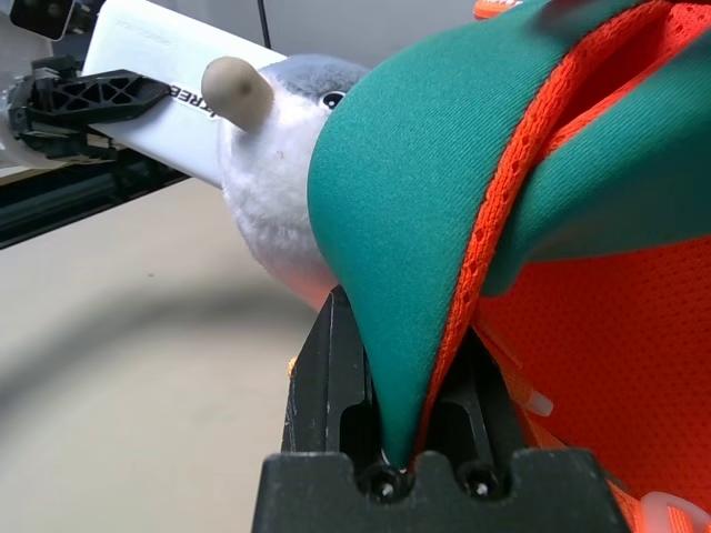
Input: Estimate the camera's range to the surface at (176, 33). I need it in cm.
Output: Somewhere near 27.2 cm.
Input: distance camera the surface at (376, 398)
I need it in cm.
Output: It's roughly 8.3 cm from the lens.
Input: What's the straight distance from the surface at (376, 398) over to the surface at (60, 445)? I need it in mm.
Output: About 317 mm apart.
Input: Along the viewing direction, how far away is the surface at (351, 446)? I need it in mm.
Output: Roughly 75 mm.
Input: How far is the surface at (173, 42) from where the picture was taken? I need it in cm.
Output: That's 27.2 cm.
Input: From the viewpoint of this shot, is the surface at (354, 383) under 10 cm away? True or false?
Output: True.
